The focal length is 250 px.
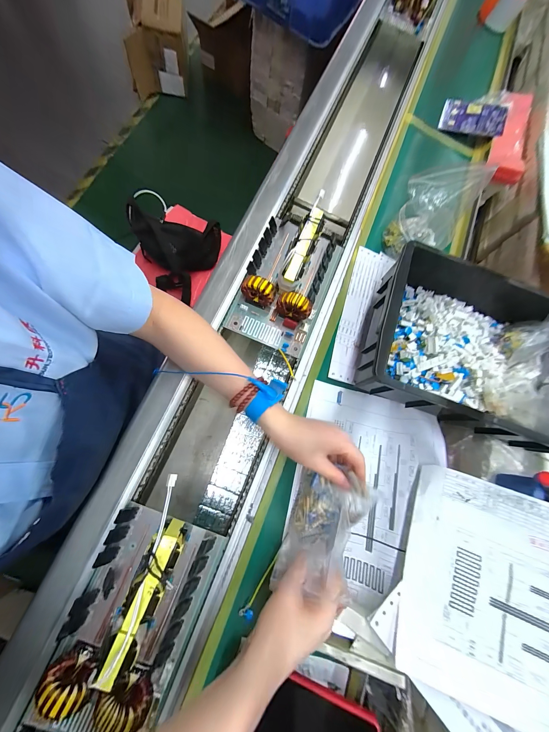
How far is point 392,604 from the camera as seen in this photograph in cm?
27.4

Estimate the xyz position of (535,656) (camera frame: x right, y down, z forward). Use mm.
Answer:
(261, 292, 250)

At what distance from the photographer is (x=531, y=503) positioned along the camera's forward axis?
287 millimetres

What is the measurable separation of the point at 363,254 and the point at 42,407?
467 millimetres

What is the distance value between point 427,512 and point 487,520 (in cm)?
6.2

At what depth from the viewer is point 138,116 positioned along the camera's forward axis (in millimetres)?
1353

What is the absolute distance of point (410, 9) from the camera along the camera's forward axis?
24.15 inches

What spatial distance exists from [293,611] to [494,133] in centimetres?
87.3

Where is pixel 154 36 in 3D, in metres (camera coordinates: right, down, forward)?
(-0.569, -1.558, 1.181)

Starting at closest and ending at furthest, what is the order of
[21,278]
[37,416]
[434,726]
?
[21,278] → [37,416] → [434,726]

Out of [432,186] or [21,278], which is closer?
[21,278]

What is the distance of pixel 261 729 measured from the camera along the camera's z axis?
341mm

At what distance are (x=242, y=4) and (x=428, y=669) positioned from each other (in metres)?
1.982

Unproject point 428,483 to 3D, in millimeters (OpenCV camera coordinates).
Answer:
(193, 147, 313)

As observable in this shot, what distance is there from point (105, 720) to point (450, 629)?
352 mm

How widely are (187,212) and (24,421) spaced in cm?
72.9

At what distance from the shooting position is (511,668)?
249mm

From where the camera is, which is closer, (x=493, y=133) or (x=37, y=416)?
(x=37, y=416)

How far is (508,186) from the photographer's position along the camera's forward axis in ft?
1.817

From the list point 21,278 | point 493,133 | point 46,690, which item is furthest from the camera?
point 493,133

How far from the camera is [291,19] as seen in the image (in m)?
0.922

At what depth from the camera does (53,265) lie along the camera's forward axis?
18.6cm

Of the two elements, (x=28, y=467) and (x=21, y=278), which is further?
(x=28, y=467)
